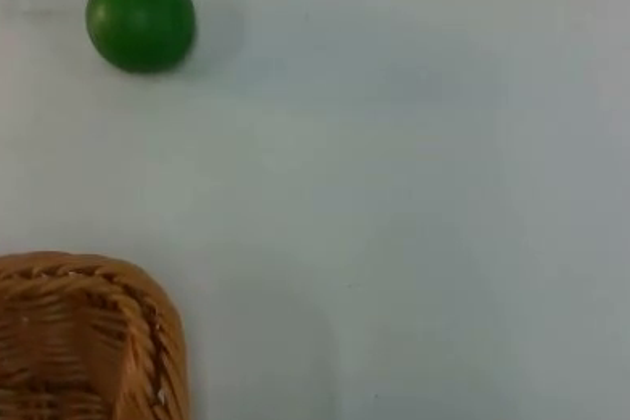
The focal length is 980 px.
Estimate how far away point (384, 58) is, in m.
0.43
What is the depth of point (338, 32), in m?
0.43
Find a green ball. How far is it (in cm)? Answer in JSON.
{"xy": [139, 5], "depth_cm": 39.8}
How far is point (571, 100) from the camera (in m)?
0.42
